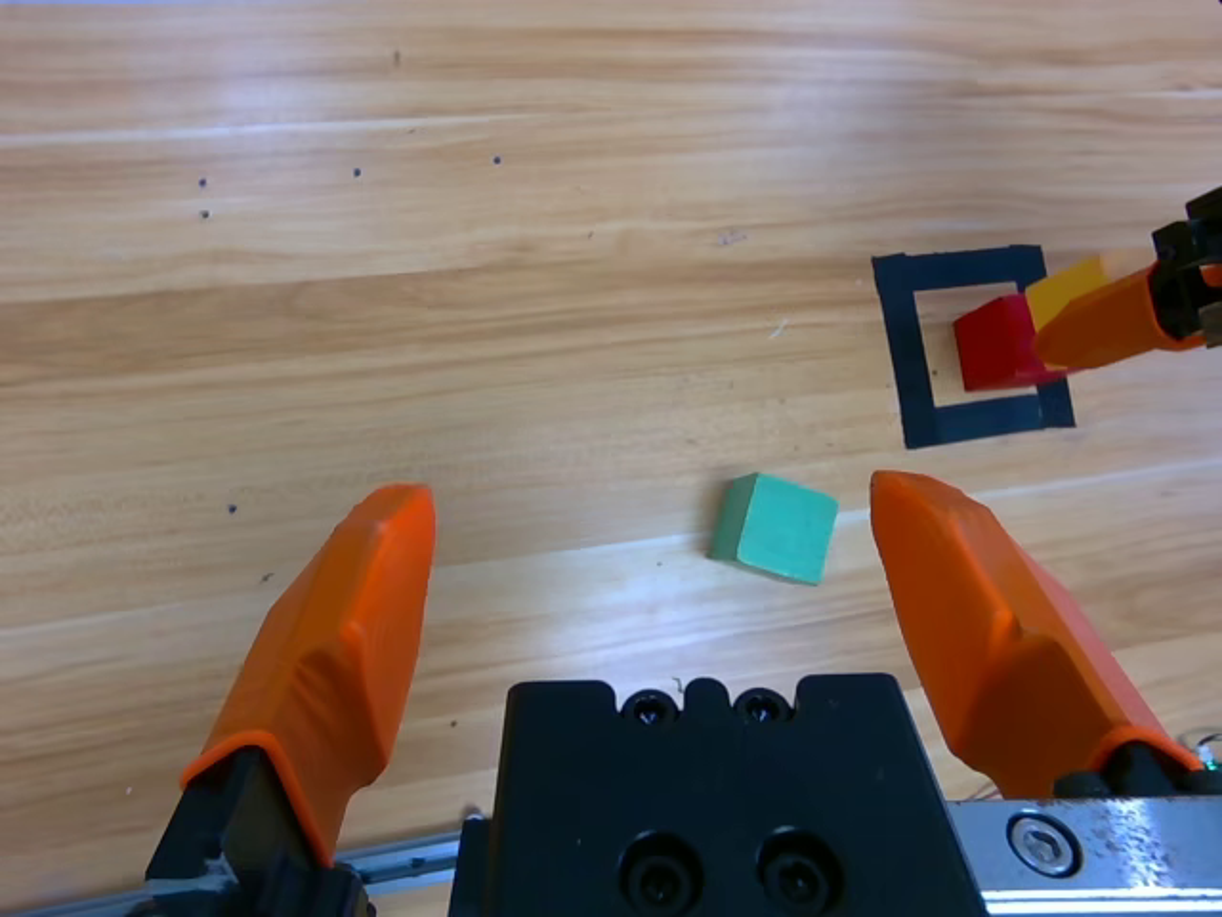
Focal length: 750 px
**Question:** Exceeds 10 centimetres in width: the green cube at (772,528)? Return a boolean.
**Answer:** false

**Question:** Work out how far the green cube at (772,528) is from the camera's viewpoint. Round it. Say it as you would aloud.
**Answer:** thirty-three centimetres

